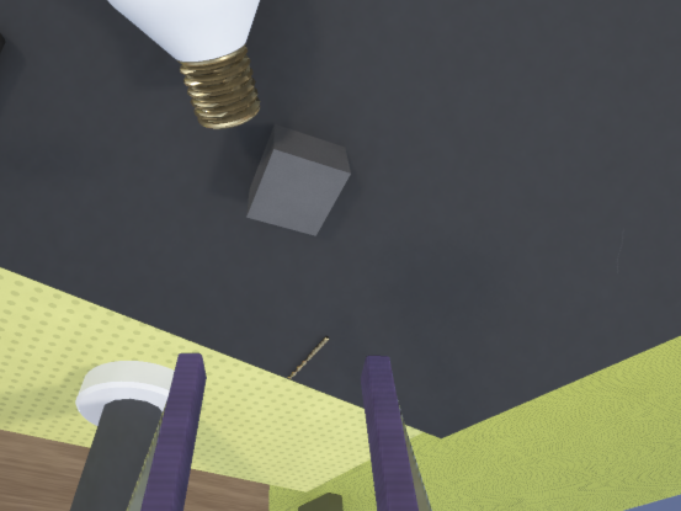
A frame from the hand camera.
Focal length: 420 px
jaw tip to the drill bit at column 310, row 355 distance: 218 millimeters
required lateral move for the surface at column 519, row 212: right
the surface at column 500, row 177 distance from lens: 224 millimeters
the surface at column 500, row 177 side relative to gripper (left/right): right
the block at column 297, row 181 depth along approach from the gripper tips: 96 millimeters
